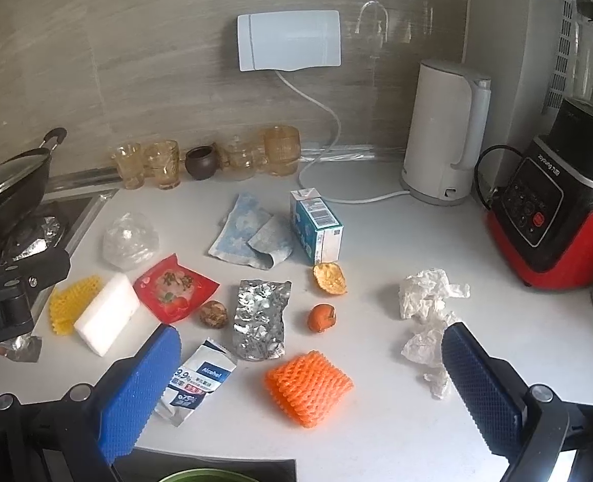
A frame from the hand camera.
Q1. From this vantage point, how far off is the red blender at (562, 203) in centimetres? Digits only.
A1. 30.9

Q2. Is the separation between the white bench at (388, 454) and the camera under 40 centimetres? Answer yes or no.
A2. Yes.

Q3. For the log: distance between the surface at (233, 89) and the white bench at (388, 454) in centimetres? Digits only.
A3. 65.3

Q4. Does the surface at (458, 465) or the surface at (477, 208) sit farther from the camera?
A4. surface at (477, 208)

